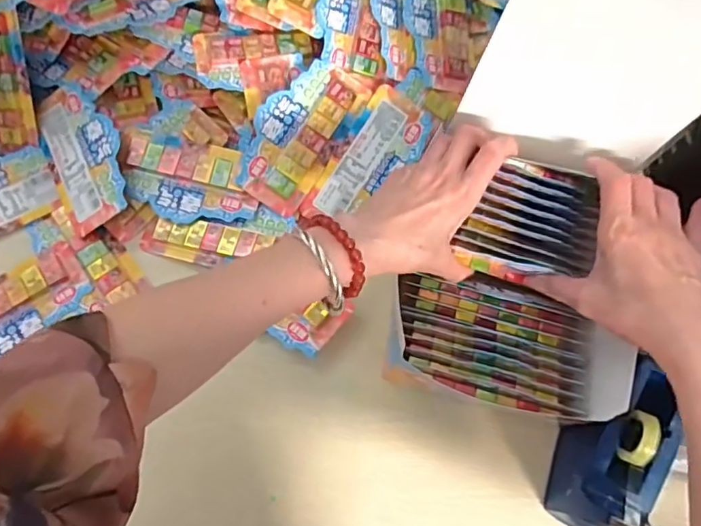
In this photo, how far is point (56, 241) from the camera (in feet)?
1.59

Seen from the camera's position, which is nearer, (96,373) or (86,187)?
(96,373)

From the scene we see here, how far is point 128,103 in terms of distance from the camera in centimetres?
50.4

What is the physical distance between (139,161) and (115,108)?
5.8cm

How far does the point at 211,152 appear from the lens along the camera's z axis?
1.631 feet

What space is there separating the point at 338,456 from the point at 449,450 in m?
0.09

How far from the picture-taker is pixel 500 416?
47.8 cm

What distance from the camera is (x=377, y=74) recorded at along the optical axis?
50.8 cm

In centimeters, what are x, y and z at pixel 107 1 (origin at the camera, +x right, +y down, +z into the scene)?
(-21.9, -23.6, 45.8)

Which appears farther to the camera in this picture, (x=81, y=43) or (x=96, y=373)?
(x=81, y=43)

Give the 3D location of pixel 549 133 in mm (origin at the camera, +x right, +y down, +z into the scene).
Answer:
(157, -104, 434)

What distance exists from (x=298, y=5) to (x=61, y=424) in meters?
0.42

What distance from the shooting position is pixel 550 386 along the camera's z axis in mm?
440

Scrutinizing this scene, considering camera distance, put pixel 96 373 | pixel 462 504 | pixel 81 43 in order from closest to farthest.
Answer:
pixel 96 373 → pixel 462 504 → pixel 81 43

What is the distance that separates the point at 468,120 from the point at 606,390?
0.747 ft

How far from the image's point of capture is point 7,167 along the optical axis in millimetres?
488

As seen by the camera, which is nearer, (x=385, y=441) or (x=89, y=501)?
(x=89, y=501)

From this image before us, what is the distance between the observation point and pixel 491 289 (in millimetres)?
447

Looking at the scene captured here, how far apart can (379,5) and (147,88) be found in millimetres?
242

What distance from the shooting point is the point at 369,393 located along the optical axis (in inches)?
18.58

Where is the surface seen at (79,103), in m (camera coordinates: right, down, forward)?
(-0.259, -0.153, 0.488)

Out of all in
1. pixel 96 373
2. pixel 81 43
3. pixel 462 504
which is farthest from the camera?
pixel 81 43

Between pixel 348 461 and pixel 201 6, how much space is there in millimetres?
461
